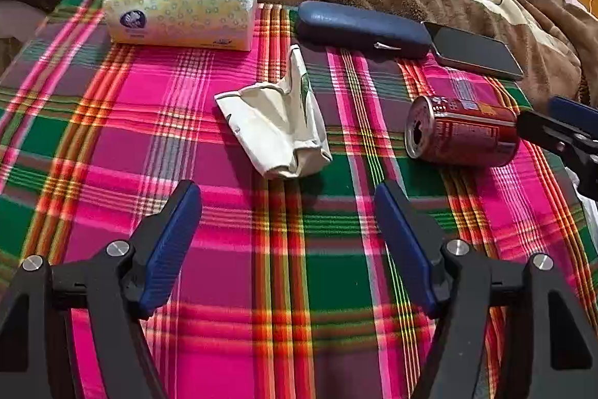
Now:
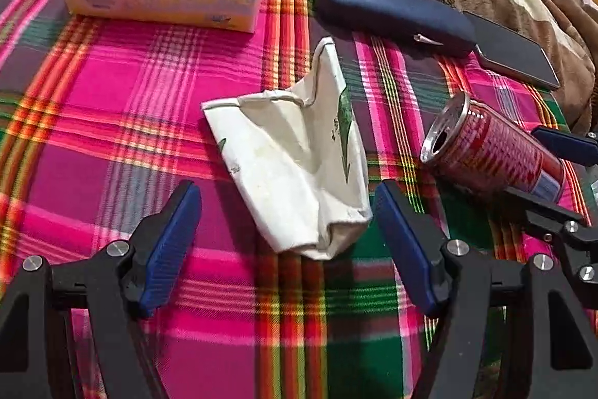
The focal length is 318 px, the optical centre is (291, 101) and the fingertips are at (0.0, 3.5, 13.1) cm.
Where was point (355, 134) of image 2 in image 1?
[310, 99]
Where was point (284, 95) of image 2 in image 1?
[269, 86]
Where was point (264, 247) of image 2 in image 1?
[258, 179]
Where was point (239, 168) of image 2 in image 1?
[240, 129]
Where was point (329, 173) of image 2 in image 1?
[300, 132]
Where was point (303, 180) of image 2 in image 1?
[283, 138]
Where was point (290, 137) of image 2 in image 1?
[273, 112]
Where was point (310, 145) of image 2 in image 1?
[288, 118]
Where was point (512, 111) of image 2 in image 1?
[469, 97]
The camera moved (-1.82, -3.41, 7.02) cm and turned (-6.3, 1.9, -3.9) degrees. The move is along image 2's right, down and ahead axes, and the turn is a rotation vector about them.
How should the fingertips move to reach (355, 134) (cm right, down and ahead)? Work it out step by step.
In image 1: (310, 99)
Lens distortion: small
With the camera's turn undone = (310, 99) rotated by (6.3, -1.9, 3.9) degrees = (301, 65)
Shift in y = 65 - 134 = -69 px
Pixels from centre = 65 - 101 = -36 px
Depth = (focal length × move down - pixels from centre × move ahead) / shift = (318 × (-3.41) - (-36) × 7.02) / (-69) = (-1084.38 - (-252.72)) / (-69) = -831.66 / (-69) = 12.1 cm
Right of the camera = (x - centre x) × depth / focal length = (355 - 291) × 12.1 / 318 = 2.4 cm
Down from the camera = (y - centre y) × depth / focal length = (134 - 101) × 12.1 / 318 = 1.3 cm
From the fingertips = (right, down, depth) - fingertips = (2.4, 1.3, 12.1) - (0.0, 3.5, 13.1) = (2.4, -2.2, -1.0) cm
Between the fingers? no
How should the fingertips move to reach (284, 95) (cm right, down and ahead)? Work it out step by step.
In image 1: (269, 86)
Lens distortion: small
With the camera's turn undone = (269, 86) rotated by (6.3, -1.9, 3.9) degrees = (260, 49)
Shift in y = 49 - 95 = -46 px
Pixels from centre = 49 - 101 = -52 px
Depth = (focal length × move down - pixels from centre × move ahead) / shift = (318 × (-3.41) - (-52) × 7.02) / (-46) = (-1084.38 - (-365.04)) / (-46) = -719.34 / (-46) = 15.6 cm
Right of the camera = (x - centre x) × depth / focal length = (284 - 291) × 15.6 / 318 = -0.3 cm
Down from the camera = (y - centre y) × depth / focal length = (95 - 101) × 15.6 / 318 = -0.3 cm
From the fingertips = (right, down, depth) - fingertips = (-0.3, -0.3, 15.6) - (0.0, 3.5, 13.1) = (-0.3, -3.8, 2.5) cm
Between the fingers? no
